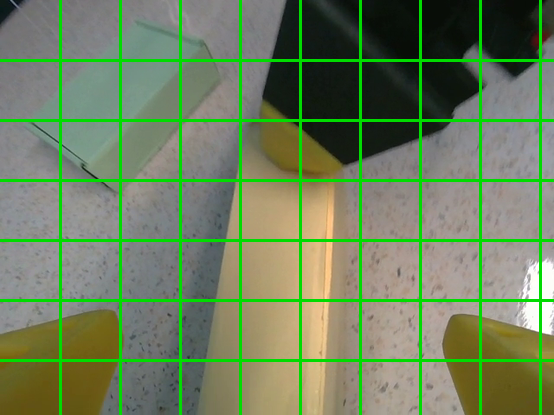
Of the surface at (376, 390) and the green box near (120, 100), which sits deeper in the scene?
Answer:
the green box near (120, 100)
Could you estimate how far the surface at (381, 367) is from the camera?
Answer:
~191 mm
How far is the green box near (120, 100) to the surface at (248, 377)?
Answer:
~261 mm
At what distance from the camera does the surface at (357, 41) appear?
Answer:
~88 mm
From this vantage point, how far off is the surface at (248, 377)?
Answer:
~111 mm
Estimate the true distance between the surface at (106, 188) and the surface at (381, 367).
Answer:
~262 mm
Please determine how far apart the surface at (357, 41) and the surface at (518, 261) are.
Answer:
~184 mm
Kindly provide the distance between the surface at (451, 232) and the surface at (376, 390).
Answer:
~108 mm
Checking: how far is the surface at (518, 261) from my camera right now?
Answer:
~200 mm
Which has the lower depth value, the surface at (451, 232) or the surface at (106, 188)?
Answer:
the surface at (451, 232)
